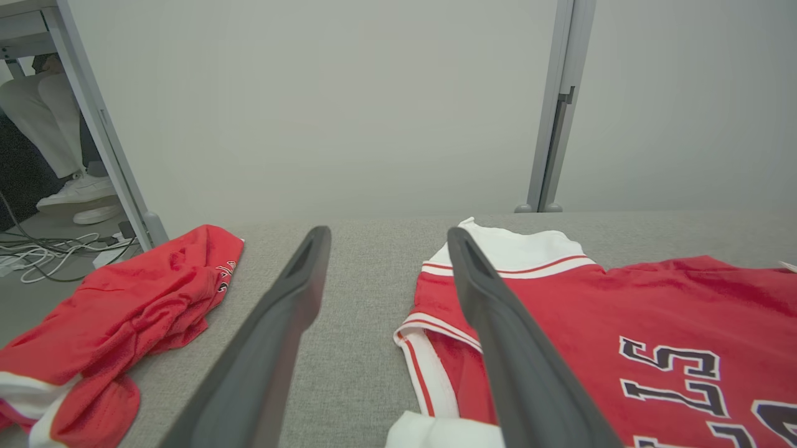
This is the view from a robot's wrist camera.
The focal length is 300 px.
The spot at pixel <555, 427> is 14 cm above the table.
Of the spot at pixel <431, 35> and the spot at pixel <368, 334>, the spot at pixel <368, 334> is lower.
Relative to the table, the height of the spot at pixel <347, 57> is 22 cm.
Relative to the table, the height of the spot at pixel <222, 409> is 14 cm.
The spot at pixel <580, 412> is 14 cm above the table.
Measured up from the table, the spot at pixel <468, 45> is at 22 cm.
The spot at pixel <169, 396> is 0 cm above the table.
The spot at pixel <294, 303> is 14 cm above the table.
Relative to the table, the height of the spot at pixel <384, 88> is 15 cm.
